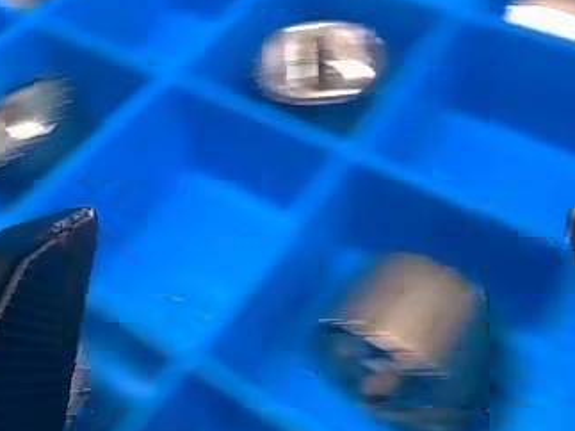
Give the depth of the roller relative to the camera. [cm] Leave out the unit.
13.9
Can you estimate how wide the roller actually is? [cm] Leave out the unit.
3.4
